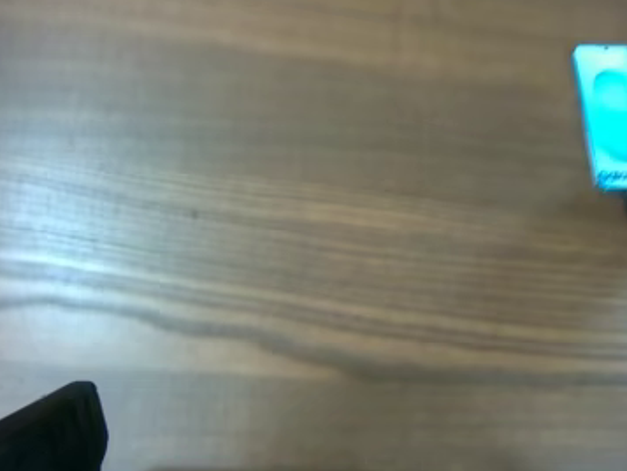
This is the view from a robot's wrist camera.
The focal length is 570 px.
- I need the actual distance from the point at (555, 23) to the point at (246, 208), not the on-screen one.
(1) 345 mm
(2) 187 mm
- 1
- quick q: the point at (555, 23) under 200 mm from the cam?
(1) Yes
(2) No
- 2
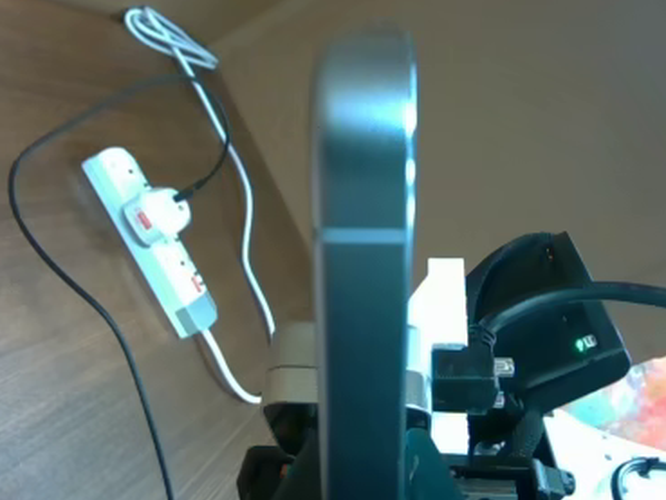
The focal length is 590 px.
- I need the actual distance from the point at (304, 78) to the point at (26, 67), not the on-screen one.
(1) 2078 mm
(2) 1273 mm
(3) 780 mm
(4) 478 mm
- 4
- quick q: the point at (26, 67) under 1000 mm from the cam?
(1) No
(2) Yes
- 2
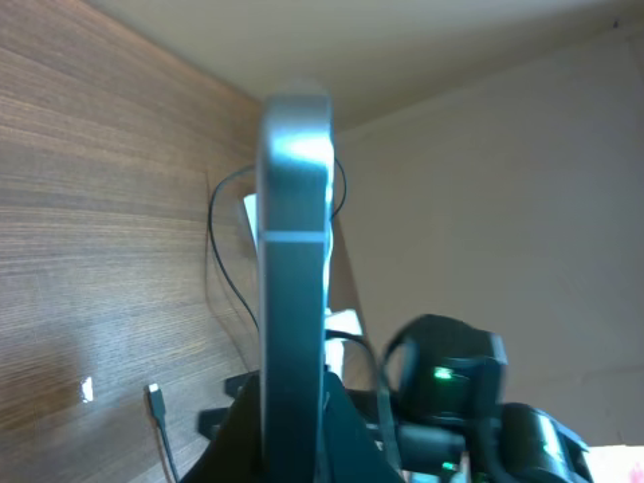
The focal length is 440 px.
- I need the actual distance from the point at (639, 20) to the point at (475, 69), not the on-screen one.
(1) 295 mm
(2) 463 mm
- 1
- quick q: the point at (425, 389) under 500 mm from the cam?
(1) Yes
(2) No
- 1
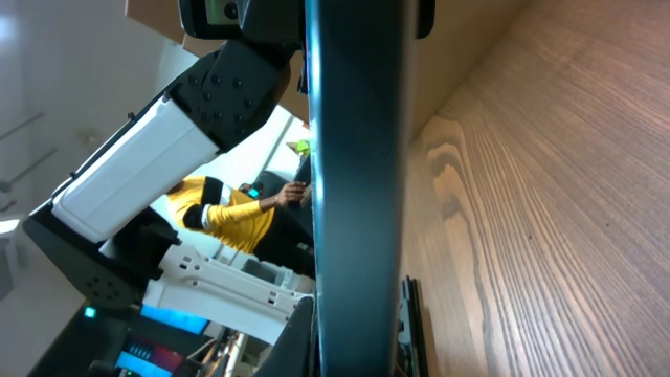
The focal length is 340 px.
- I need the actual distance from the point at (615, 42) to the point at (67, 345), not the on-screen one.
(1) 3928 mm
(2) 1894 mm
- 1
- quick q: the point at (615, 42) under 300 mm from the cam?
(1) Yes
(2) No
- 2
